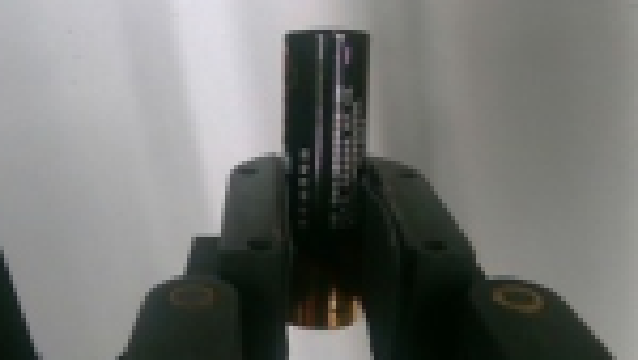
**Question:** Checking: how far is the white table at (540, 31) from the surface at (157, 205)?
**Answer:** 0.132 m

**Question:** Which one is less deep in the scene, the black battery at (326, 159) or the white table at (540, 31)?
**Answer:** the black battery

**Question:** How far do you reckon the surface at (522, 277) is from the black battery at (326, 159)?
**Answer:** 0.127 m

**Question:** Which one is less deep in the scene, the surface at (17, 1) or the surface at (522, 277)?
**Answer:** the surface at (17, 1)

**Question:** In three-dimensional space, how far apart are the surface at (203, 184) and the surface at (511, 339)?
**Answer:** 0.136 m

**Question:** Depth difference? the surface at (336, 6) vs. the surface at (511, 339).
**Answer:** 0.113 m

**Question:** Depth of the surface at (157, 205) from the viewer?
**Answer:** 0.189 m

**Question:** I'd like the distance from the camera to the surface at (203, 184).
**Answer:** 0.189 m

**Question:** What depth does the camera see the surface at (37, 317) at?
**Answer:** 0.194 m

